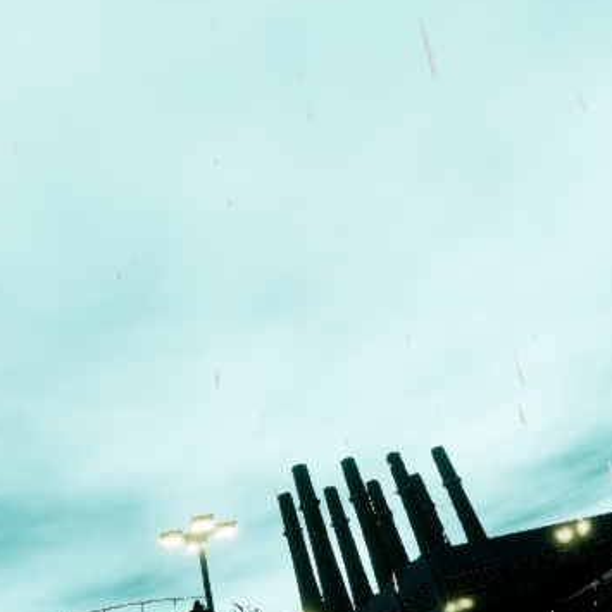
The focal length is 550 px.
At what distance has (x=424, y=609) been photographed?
4786cm

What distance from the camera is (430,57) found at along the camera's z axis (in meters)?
1.94

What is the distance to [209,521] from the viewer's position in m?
16.8

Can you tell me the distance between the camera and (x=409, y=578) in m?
50.3

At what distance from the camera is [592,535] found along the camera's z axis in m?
53.9

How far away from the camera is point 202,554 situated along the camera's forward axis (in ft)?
56.1

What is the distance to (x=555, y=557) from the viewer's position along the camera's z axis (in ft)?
168
